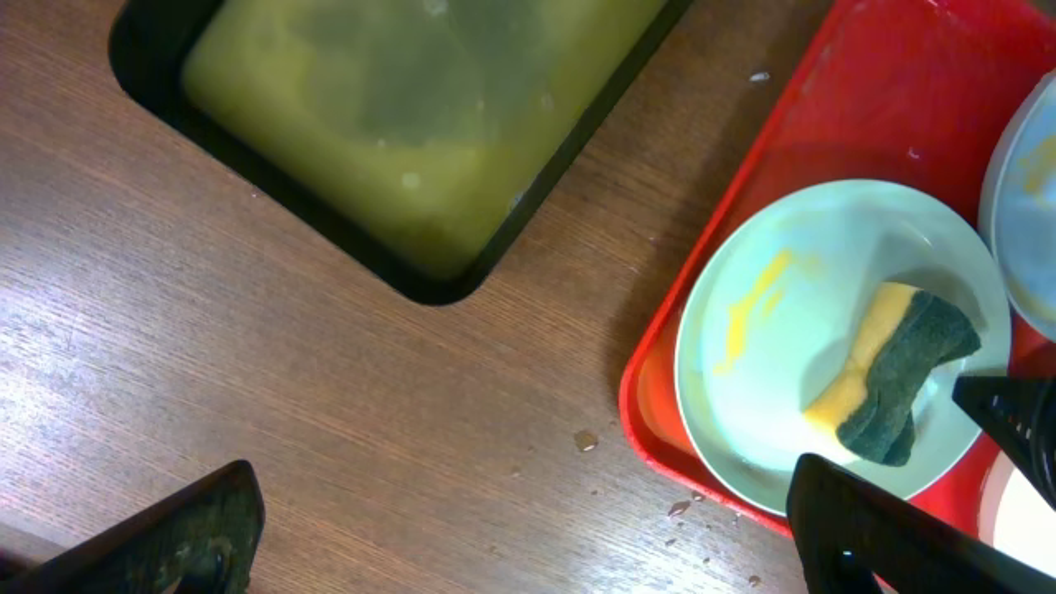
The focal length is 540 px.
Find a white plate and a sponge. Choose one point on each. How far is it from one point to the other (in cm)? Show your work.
White plate: pixel (863, 231), depth ≈ 29.5 cm
Sponge: pixel (918, 335), depth ≈ 27.8 cm
Difference across the image ≈ 5.9 cm
Depth difference = 29.5 - 27.8 = 1.7 cm
Distance = √(difference across the image² + depth difference²) = √(5.9² + 1.7²) = 6.1 cm
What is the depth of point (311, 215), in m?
0.268
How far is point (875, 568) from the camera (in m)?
0.073
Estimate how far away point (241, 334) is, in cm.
28.1
